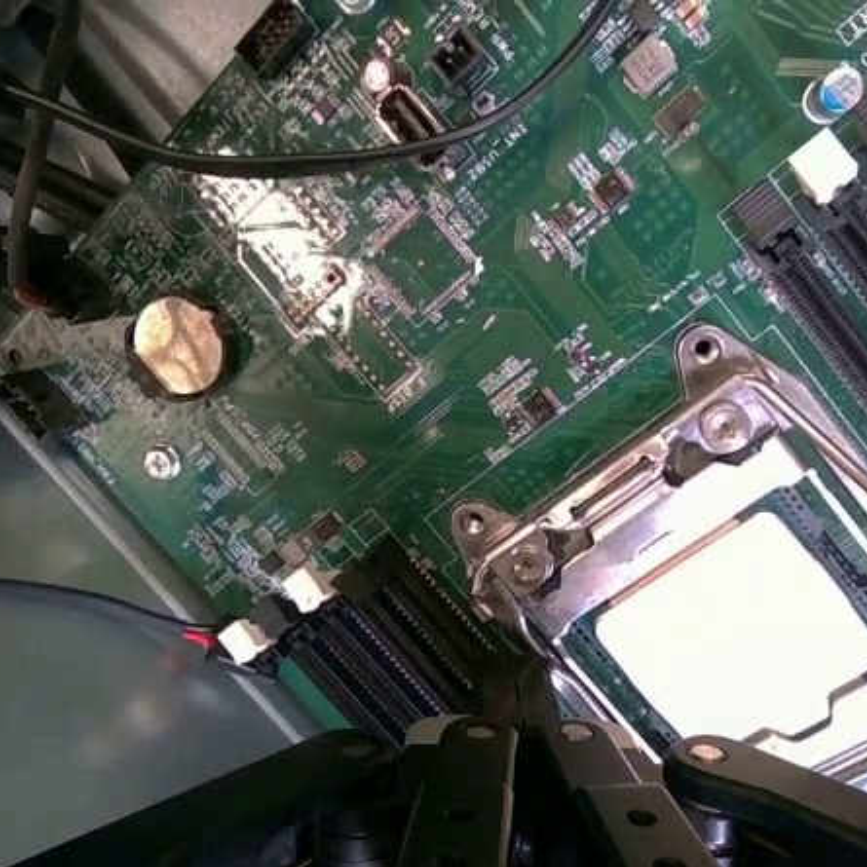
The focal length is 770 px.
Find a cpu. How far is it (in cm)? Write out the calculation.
Pixel: (735, 626)
Edges: (658, 711), (828, 574)
Apparent size = √((828 - 658)² + (711 - 574)²) = 218 px
Real size ≈ 4.3 cm
Depth = focal length · real size / apparent size = 770 · 4.3 / 218 = 15.2 cm
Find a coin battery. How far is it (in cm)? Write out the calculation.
Pixel: (180, 345)
Edges: (148, 304), (218, 384)
Apparent size = √((218 - 148)² + (384 - 304)²) = 106 px
Real size ≈ 2.1 cm
Depth = focal length · real size / apparent size = 770 · 2.1 / 106 = 15.3 cm
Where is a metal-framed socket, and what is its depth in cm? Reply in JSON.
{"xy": [704, 417], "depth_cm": 13.7}
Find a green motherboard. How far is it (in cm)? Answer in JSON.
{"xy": [472, 293], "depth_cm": 14.6}
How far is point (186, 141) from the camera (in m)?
0.149
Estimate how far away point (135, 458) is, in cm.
17.3
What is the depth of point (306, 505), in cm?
16.7
